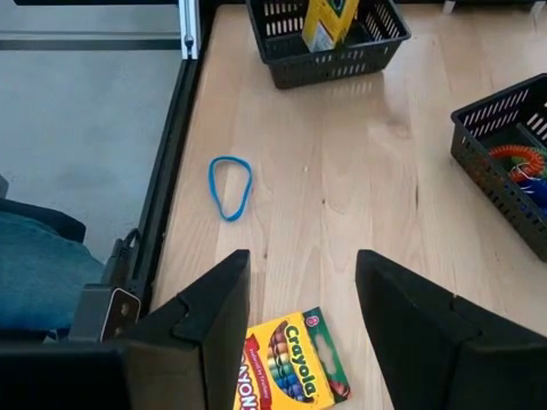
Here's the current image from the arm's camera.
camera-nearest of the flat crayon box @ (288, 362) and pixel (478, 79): the flat crayon box @ (288, 362)
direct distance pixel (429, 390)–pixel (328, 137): 33.6 centimeters
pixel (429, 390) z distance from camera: 6.8 centimeters
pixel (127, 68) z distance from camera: 159.4 centimeters
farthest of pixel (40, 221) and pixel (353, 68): pixel (40, 221)
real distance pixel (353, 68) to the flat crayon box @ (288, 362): 31.3 centimeters
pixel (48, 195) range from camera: 131.5 centimeters
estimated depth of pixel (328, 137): 38.6 centimeters
